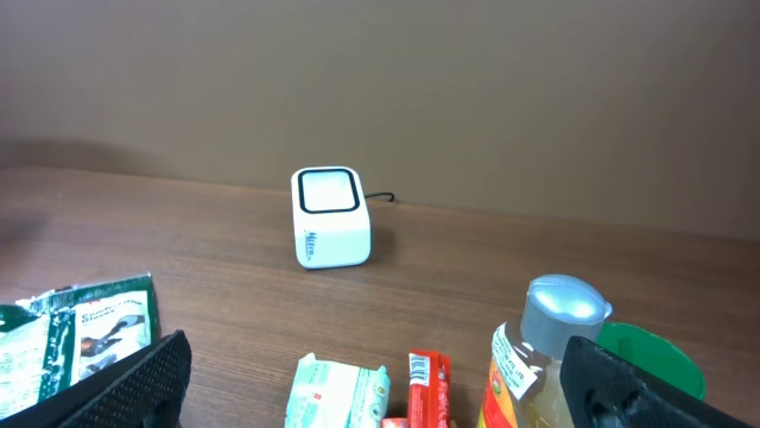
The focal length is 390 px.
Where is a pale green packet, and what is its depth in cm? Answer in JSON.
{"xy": [339, 392], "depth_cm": 26.8}
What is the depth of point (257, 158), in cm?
67.3
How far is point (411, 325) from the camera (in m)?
0.38
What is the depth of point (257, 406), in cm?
29.3
